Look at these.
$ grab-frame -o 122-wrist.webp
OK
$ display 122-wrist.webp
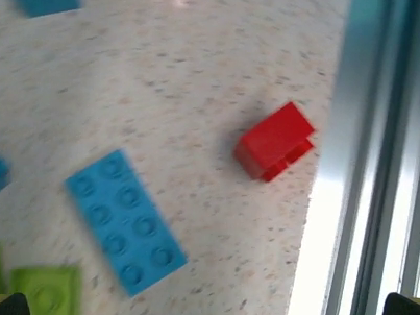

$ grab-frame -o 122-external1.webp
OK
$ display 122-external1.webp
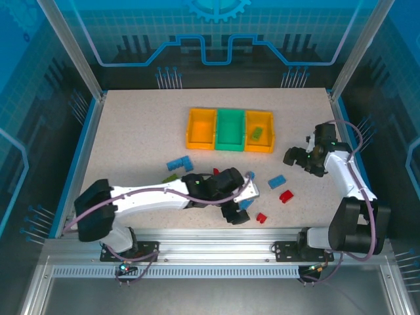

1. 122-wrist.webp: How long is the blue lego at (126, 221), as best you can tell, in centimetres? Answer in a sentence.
It comes to about 6.5 cm.
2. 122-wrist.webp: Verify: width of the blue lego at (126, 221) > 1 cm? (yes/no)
Yes.
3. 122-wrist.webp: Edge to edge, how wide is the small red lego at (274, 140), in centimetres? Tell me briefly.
4.0 cm
